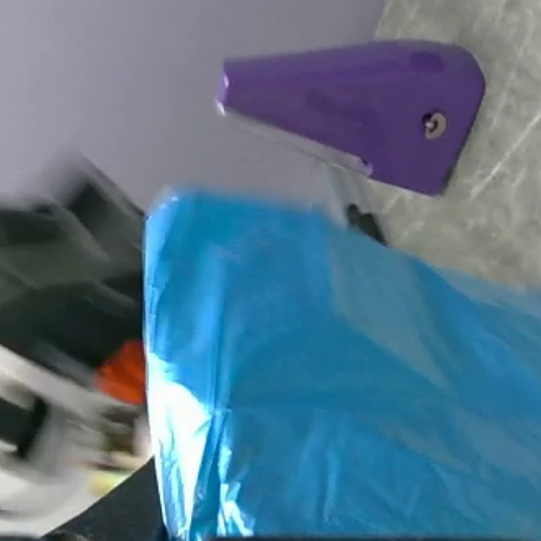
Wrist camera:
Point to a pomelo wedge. I can't tell, because I don't see any pomelo wedge.
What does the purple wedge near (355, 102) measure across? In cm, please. Around 9.5 centimeters, I'd say.
